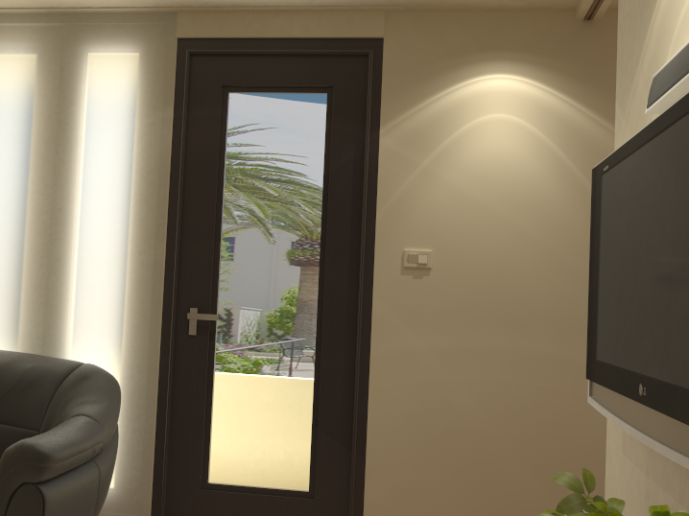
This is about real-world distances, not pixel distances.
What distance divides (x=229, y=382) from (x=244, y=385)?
7 cm

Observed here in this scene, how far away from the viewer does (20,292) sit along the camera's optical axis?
412cm

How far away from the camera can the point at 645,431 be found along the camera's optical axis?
2.09 metres

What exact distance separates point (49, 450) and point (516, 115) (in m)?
2.48

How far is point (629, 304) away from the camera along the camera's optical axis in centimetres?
224

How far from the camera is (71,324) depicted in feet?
13.4

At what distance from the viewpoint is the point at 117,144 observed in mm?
4116

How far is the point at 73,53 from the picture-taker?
416 cm

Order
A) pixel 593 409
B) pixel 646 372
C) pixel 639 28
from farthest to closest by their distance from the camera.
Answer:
pixel 593 409 > pixel 639 28 > pixel 646 372

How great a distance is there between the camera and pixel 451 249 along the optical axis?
3962 millimetres

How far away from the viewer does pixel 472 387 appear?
3.92 m

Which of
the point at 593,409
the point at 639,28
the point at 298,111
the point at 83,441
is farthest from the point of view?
the point at 298,111

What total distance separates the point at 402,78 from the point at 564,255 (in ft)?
3.63

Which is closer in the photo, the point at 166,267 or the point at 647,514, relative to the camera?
the point at 647,514

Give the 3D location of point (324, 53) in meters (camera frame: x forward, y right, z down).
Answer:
(4.07, -0.10, -0.98)

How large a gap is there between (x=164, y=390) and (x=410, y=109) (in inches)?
69.9

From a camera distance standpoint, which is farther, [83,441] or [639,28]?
[83,441]

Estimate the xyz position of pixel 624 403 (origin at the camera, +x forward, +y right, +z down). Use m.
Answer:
(2.32, 0.74, 0.39)

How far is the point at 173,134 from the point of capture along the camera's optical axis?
4114 millimetres

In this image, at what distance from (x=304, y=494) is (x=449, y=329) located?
1.03 meters

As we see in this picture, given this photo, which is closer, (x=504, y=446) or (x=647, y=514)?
(x=647, y=514)

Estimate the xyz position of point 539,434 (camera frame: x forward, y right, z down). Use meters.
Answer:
(3.88, 0.87, 0.79)

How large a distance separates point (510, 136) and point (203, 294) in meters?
1.62
